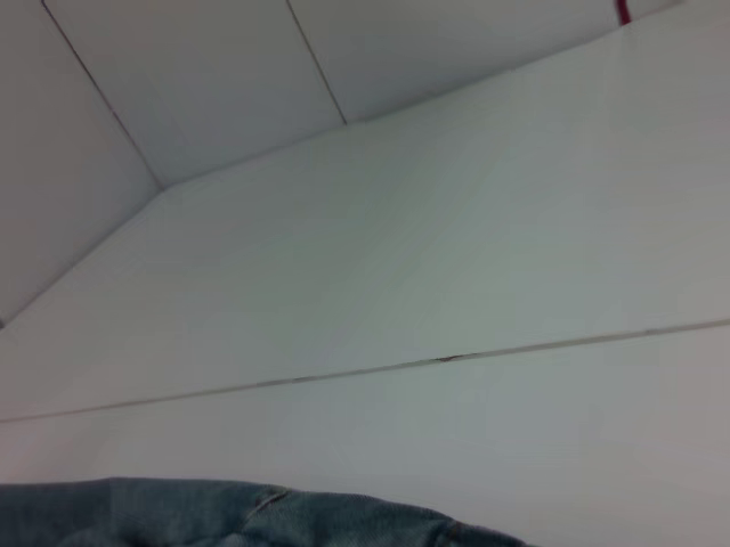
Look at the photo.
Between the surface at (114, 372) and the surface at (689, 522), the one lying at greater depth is the surface at (114, 372).
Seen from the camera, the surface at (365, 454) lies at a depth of 37.4 cm.
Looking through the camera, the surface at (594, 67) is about 76.6 cm away.
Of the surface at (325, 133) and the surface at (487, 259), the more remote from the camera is the surface at (325, 133).
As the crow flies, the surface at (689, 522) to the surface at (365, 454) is 16.8 cm.
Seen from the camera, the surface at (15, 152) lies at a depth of 96.8 cm.
